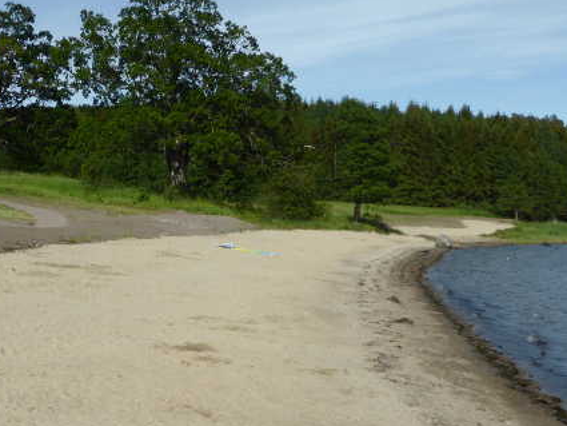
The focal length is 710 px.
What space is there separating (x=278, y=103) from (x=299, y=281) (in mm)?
35463

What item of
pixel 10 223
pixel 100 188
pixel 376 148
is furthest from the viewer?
pixel 376 148

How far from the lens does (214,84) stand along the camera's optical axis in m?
53.2

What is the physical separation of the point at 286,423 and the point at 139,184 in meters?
46.7

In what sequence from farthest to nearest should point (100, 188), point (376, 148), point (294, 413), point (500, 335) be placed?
point (376, 148) → point (100, 188) → point (500, 335) → point (294, 413)

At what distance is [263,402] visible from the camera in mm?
8394

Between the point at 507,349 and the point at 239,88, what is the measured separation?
134 feet

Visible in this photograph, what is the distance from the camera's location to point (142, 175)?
175 feet

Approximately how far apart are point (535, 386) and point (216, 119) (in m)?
41.7

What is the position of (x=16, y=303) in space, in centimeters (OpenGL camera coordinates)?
(-496, -168, -1284)

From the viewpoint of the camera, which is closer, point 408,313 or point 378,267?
point 408,313

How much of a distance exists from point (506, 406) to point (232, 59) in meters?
45.4

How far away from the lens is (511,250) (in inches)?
2424

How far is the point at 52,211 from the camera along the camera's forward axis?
124 feet

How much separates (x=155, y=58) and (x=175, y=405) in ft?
156

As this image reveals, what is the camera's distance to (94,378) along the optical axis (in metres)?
8.59

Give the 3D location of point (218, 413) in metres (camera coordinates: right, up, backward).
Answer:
(-0.73, -2.24, -7.76)

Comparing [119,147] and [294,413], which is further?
[119,147]

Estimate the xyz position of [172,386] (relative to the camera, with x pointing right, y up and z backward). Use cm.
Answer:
(-137, -215, -858)

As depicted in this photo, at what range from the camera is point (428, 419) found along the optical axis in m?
8.46

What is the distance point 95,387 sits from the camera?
8213 mm

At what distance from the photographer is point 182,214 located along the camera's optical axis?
43146 millimetres

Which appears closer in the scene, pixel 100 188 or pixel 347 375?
pixel 347 375
